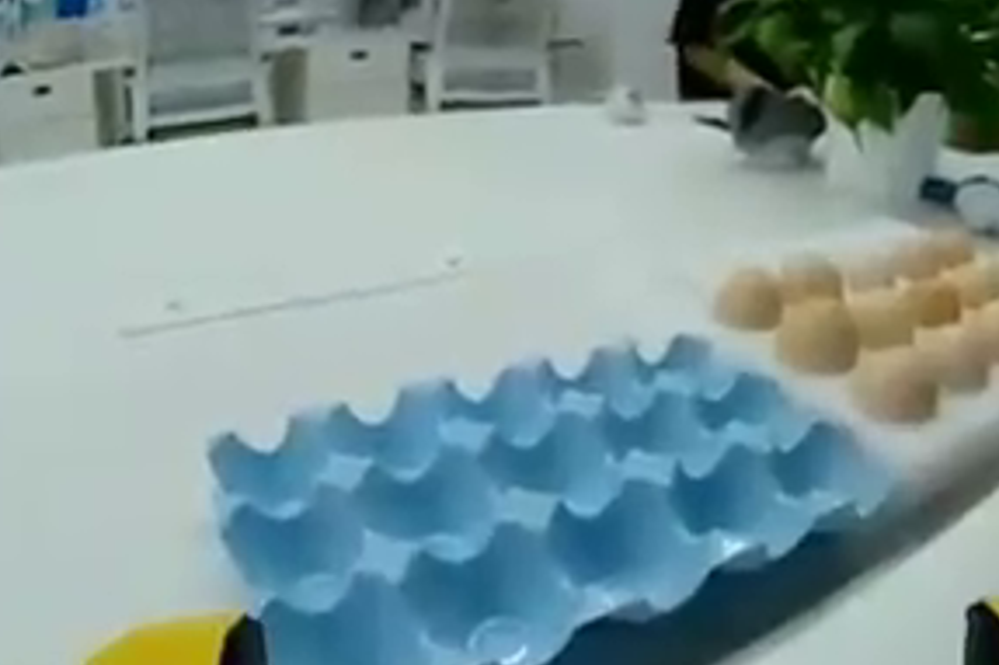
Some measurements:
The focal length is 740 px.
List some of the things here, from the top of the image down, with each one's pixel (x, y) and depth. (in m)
1. white cabinet: [349, 74]; 2.484 m
2. brown egg: [805, 276]; 0.415 m
3. brown egg: [750, 297]; 0.388 m
4. brown egg: [934, 301]; 0.404 m
5. brown egg: [882, 318]; 0.375 m
6. brown egg: [816, 339]; 0.347 m
7. brown egg: [955, 360]; 0.334 m
8. brown egg: [892, 388]; 0.307 m

